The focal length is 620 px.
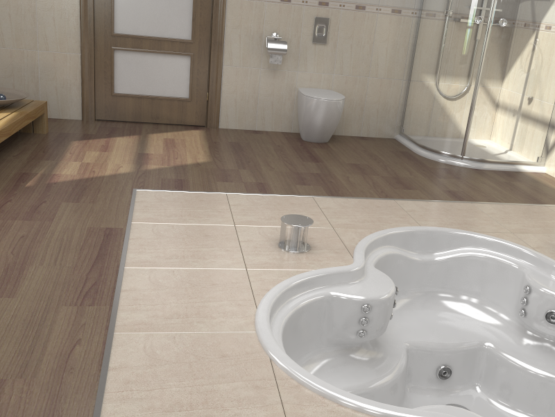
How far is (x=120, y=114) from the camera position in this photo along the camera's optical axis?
16.1 ft

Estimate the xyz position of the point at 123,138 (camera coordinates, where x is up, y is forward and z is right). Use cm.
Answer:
(50, 444, -110)

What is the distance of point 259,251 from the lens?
2.73 meters

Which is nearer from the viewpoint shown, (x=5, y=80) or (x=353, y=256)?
(x=353, y=256)

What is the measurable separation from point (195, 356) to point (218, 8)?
3462mm

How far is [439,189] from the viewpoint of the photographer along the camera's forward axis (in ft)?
13.0

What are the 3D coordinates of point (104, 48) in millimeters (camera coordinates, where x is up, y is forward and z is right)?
(1214, 4739, -1314)

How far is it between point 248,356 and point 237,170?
6.97ft

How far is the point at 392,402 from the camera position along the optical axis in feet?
8.65

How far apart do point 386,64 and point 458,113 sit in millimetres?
860

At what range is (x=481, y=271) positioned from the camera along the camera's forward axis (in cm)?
313

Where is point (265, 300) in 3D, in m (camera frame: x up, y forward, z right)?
(-0.34, 2.26, -0.04)

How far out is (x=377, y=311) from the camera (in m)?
2.54

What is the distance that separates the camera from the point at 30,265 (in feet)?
7.90

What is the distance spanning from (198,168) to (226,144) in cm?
70

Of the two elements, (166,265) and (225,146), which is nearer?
(166,265)

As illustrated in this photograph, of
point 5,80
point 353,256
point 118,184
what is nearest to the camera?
point 353,256

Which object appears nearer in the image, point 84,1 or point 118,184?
point 118,184

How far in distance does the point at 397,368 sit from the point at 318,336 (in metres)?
0.40

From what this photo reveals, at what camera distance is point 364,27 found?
196 inches

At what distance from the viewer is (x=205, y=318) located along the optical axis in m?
2.14

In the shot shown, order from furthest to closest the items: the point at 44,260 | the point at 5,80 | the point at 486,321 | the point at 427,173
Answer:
1. the point at 5,80
2. the point at 427,173
3. the point at 486,321
4. the point at 44,260

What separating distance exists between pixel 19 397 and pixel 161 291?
2.37 ft
